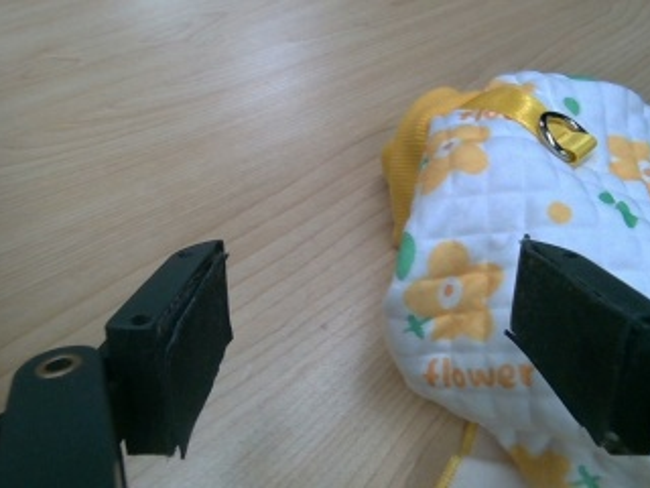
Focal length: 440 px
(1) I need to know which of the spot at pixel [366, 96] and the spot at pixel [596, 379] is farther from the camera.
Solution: Probably the spot at pixel [366, 96].
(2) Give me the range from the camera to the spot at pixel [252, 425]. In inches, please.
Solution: Its depth is about 5.9 inches.
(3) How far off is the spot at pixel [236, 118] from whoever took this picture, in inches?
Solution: Approximately 9.3 inches.
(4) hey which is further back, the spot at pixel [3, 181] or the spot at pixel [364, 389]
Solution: It would be the spot at pixel [3, 181].
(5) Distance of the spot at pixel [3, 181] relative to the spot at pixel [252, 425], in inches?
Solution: approx 6.4 inches
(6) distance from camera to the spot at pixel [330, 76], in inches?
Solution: Looks like 10.4 inches.
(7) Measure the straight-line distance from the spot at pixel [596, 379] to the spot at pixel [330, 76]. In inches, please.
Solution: That's roughly 9.1 inches.
